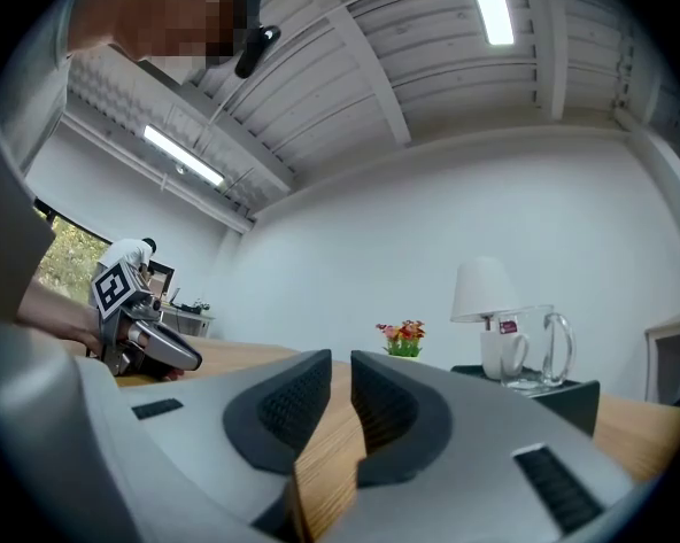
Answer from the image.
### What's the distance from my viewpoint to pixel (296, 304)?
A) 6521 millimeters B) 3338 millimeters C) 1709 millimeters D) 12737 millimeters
C

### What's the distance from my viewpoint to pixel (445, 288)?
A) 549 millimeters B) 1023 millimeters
B

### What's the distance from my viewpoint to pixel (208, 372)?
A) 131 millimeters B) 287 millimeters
B

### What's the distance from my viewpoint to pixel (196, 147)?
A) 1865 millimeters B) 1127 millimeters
A

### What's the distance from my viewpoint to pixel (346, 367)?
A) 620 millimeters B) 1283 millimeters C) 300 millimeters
A

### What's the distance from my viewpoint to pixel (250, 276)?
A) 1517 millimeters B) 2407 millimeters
B

